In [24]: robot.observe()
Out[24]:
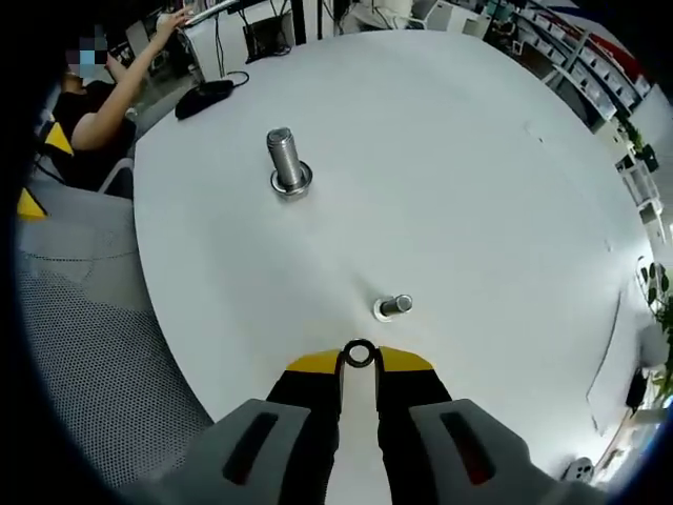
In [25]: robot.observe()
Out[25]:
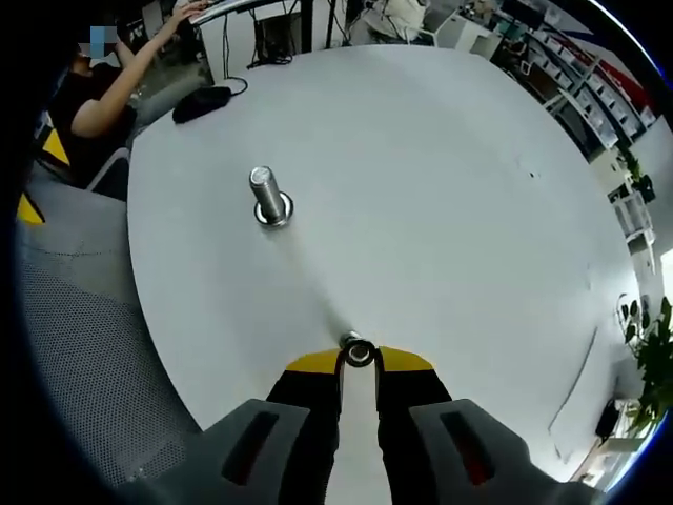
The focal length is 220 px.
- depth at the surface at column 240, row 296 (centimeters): 18
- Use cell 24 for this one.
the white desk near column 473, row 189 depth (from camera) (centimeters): 20
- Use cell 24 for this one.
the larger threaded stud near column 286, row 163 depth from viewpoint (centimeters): 15
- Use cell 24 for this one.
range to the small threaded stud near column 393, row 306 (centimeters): 12
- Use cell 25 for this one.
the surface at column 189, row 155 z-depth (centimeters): 22
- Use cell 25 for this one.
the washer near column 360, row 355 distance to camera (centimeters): 12
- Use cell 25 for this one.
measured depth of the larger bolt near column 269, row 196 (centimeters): 16
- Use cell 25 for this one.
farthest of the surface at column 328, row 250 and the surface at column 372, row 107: surface at column 372, row 107
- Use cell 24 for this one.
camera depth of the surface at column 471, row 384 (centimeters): 15
